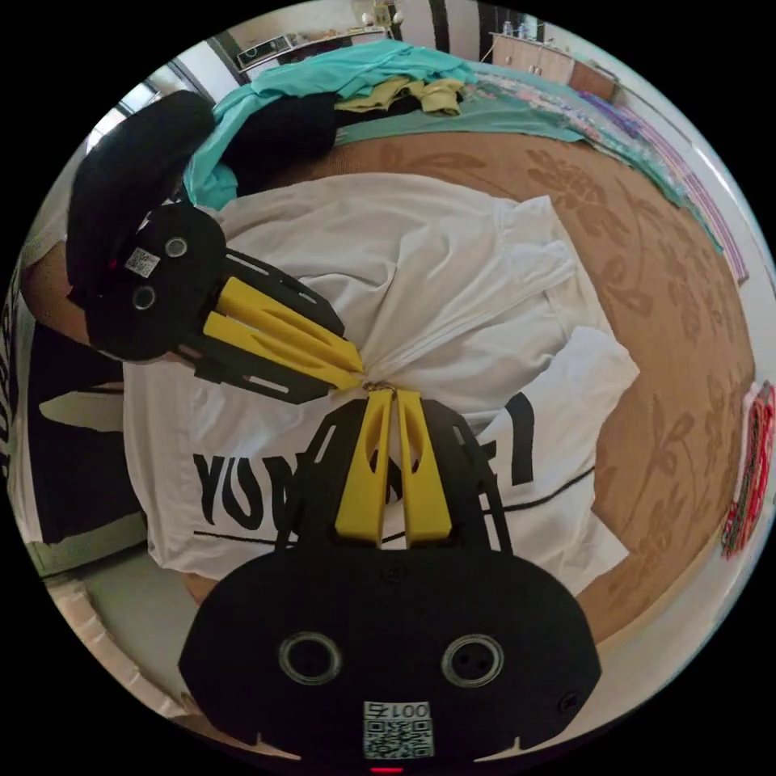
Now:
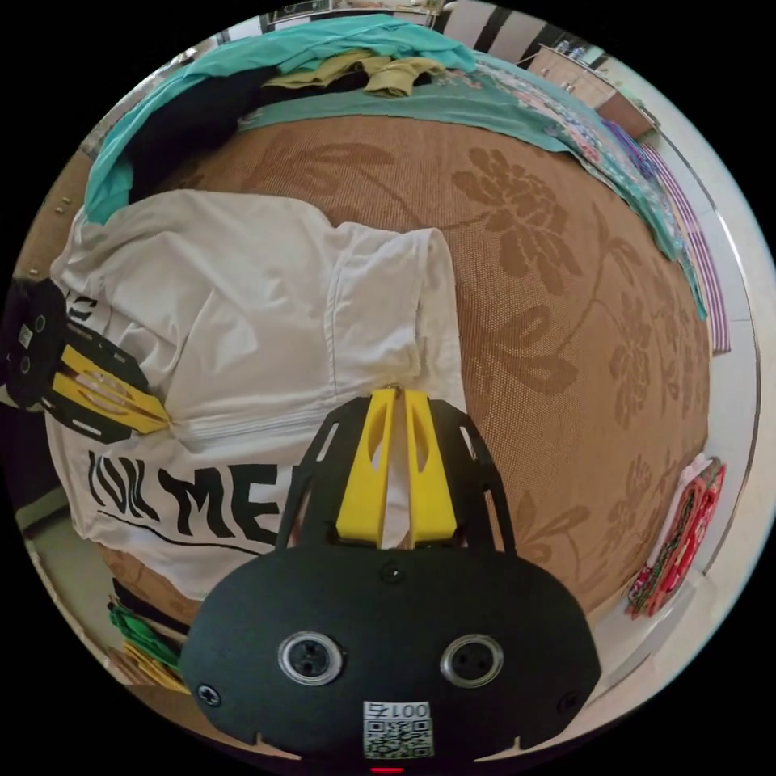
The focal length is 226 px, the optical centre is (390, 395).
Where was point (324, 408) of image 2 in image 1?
[533, 325]
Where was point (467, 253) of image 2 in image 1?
[564, 224]
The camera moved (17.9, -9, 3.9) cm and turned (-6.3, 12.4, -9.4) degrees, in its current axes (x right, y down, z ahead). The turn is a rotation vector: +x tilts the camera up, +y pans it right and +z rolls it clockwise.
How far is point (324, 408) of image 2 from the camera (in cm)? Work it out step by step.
Same point in image 1: (533, 325)
Lens distortion: too large to triangulate
Depth: about 19.6 cm
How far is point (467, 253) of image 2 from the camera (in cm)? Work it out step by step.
Same point in image 1: (564, 224)
Lens distortion: too large to triangulate
Depth: about 22.7 cm
